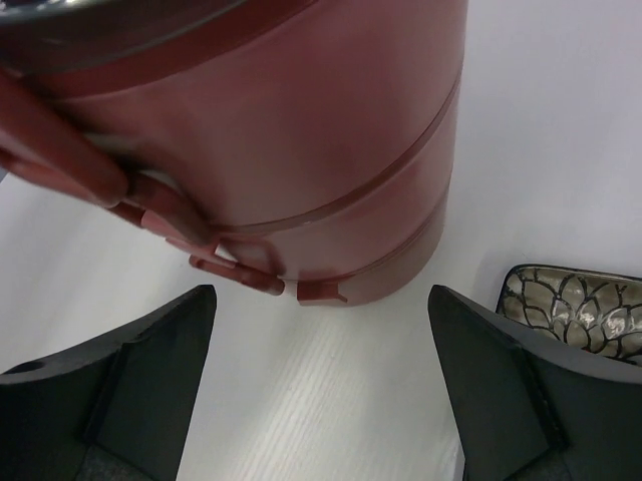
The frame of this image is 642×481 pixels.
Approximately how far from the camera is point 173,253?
0.33 m

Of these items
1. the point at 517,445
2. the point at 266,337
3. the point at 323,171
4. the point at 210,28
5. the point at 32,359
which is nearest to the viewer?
the point at 210,28

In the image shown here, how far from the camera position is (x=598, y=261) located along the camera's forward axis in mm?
246

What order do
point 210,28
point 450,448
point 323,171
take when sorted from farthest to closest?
1. point 450,448
2. point 323,171
3. point 210,28

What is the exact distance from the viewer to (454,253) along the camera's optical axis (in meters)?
0.27

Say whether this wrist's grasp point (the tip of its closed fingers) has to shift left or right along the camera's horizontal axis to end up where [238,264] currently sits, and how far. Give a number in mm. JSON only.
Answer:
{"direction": "left", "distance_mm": 33}

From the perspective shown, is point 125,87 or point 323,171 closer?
point 125,87

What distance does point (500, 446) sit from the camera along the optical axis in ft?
0.30

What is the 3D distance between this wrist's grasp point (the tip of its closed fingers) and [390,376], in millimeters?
131

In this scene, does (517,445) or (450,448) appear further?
(450,448)

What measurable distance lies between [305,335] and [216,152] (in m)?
0.20

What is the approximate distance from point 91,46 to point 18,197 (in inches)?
17.25

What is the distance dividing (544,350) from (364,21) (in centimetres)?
7.9

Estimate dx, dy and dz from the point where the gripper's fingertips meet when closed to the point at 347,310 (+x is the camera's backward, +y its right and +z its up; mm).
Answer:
(-126, 18, -26)

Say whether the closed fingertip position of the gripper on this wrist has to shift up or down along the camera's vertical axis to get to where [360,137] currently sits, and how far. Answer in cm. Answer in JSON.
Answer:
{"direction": "up", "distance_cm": 4.7}

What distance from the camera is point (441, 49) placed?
0.10 meters

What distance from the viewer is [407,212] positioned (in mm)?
158

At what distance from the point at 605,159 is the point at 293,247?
246 mm

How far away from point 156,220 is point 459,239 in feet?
0.71

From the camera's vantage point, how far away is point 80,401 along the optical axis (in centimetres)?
7.0

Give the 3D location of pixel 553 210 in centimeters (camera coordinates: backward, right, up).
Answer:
(-26.4, 15.5, 2.3)

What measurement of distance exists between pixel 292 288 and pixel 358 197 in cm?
8.6

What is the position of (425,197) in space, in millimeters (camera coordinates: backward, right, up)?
(-161, 41, 19)

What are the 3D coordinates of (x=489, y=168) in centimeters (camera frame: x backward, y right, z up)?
(-28.6, 12.0, 5.6)

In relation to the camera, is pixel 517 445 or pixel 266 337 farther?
pixel 266 337

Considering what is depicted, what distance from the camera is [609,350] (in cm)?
22.1

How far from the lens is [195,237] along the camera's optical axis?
116mm
